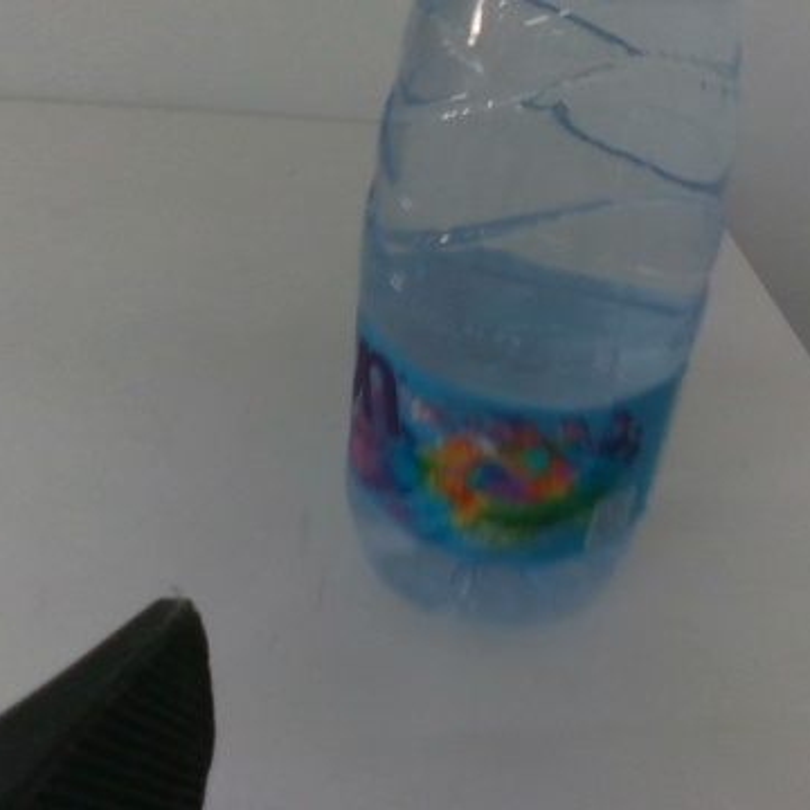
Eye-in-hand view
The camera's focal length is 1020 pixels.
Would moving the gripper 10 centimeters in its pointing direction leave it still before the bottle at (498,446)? No
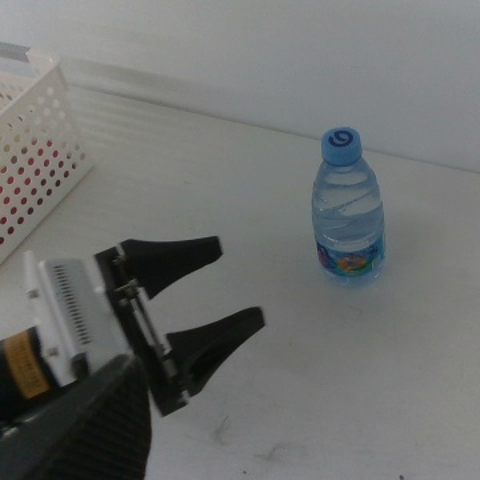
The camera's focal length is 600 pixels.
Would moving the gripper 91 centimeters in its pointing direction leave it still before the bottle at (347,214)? No
